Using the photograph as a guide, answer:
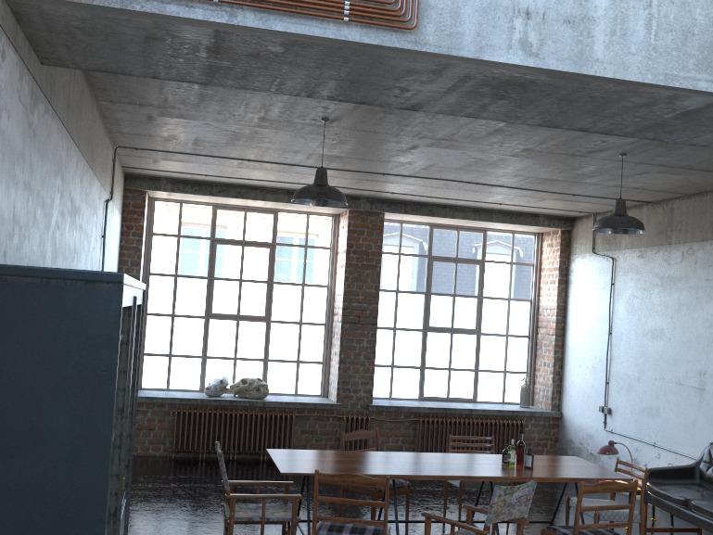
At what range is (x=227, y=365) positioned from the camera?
41.2 feet

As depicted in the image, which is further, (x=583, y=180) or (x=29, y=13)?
(x=583, y=180)

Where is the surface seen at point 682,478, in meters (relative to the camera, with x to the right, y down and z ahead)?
(3.52, 2.28, 8.77)

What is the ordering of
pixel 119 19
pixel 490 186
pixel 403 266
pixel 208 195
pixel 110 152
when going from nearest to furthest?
pixel 119 19 → pixel 110 152 → pixel 490 186 → pixel 208 195 → pixel 403 266

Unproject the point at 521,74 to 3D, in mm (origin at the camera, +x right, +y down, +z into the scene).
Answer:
(812, -948, 4050)

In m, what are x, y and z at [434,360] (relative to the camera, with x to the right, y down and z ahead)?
(1.26, 1.50, 13.27)

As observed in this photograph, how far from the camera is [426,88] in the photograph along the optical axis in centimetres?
442

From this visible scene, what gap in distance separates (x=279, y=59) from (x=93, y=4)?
942mm

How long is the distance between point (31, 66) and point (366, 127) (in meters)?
3.82

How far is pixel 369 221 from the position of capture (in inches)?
485

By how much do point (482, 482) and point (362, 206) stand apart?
221 inches

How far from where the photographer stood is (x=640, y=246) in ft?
36.1

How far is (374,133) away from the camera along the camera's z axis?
25.7 ft

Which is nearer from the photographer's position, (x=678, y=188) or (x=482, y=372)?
(x=678, y=188)

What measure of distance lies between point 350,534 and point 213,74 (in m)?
3.61

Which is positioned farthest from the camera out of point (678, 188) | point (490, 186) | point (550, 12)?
point (490, 186)

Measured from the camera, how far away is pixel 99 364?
293 cm

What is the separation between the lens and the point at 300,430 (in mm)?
11980

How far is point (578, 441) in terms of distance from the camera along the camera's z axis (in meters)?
12.2

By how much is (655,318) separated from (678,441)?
1603 mm

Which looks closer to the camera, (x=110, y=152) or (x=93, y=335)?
(x=93, y=335)

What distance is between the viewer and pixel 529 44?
3.91m

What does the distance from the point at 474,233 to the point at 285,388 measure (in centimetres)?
397
